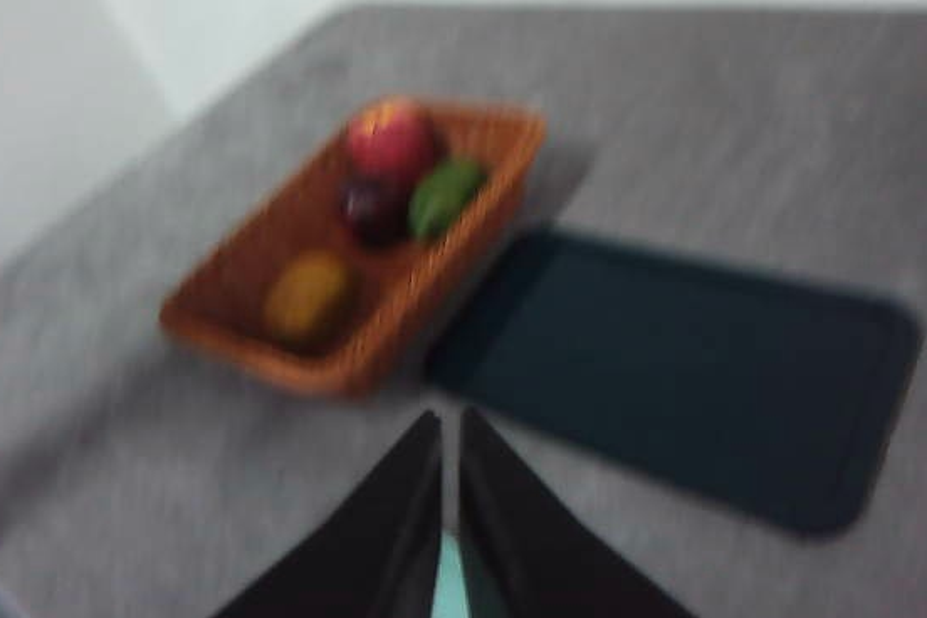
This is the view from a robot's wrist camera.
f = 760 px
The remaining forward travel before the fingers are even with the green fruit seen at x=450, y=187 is 17.0 inches.
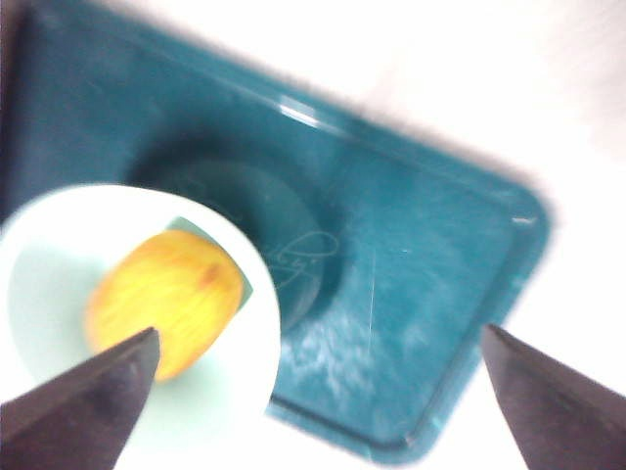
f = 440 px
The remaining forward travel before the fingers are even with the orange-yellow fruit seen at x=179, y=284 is 2.1 inches.
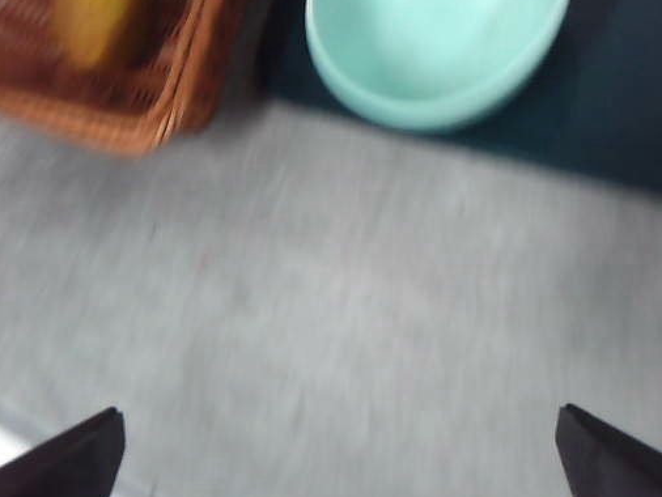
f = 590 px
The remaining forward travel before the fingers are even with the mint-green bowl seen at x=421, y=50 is 9.3 inches.
